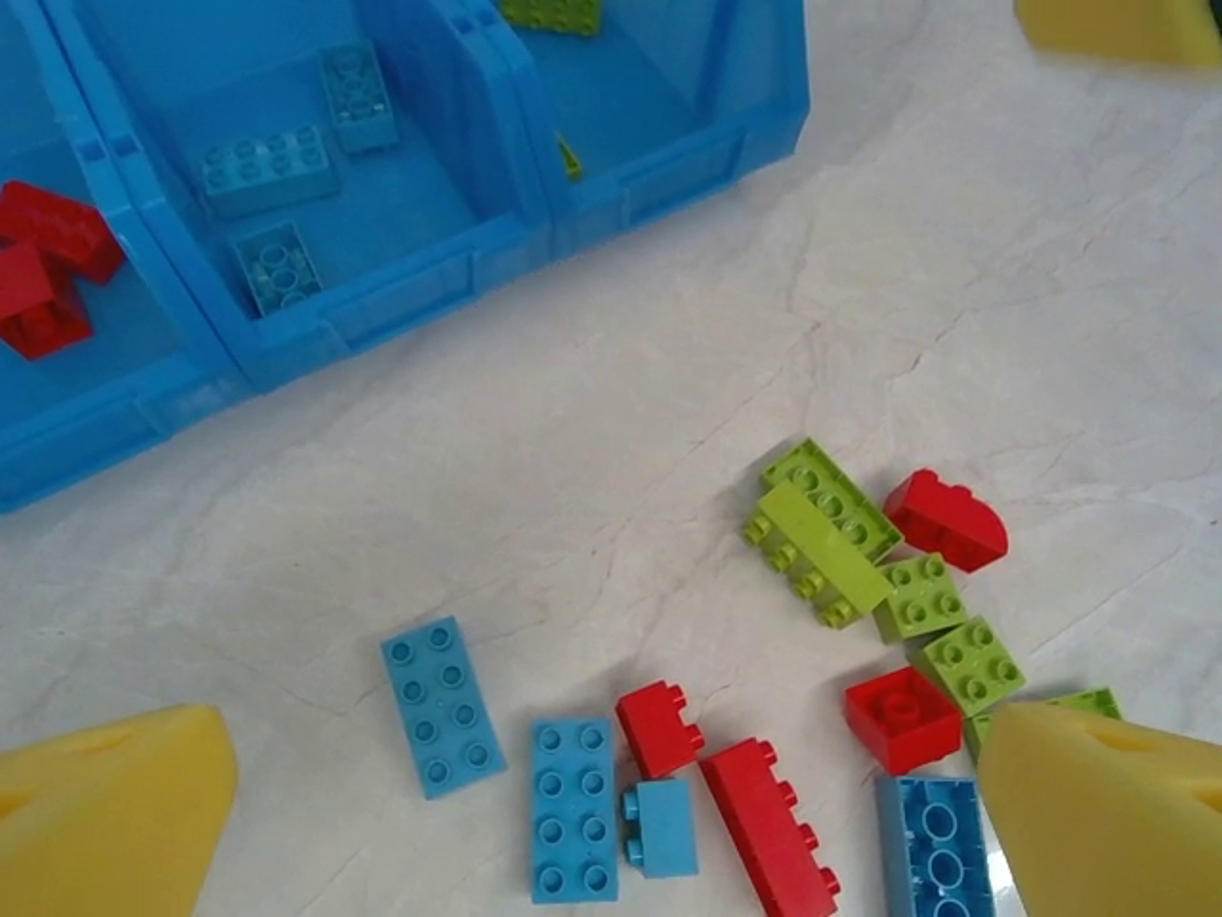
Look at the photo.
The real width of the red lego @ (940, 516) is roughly 3.2 centimetres.
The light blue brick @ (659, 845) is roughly 2.2 centimetres across.
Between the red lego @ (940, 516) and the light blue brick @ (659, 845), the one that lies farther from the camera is the red lego.
